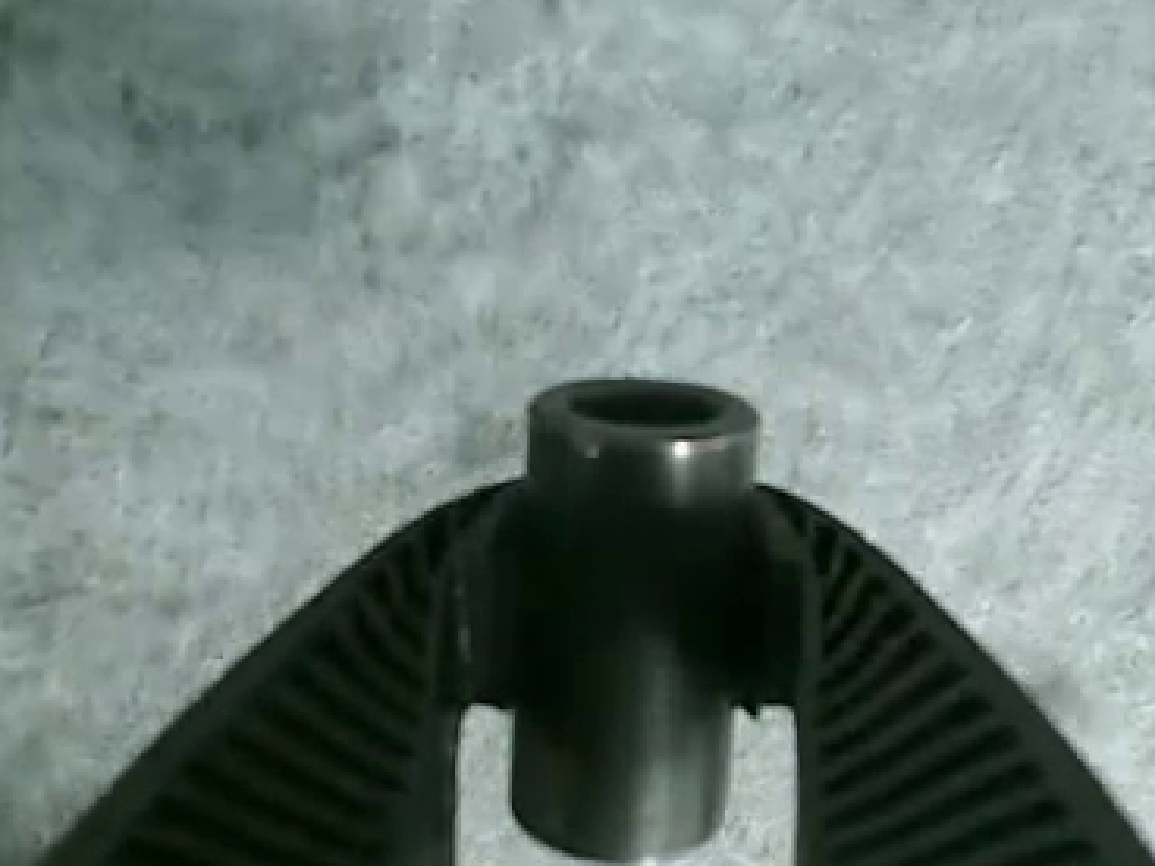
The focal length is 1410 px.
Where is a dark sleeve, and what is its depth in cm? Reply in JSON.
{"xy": [629, 710], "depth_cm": 11.8}
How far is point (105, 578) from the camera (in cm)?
19.1
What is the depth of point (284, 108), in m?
0.187
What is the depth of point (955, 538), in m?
0.210
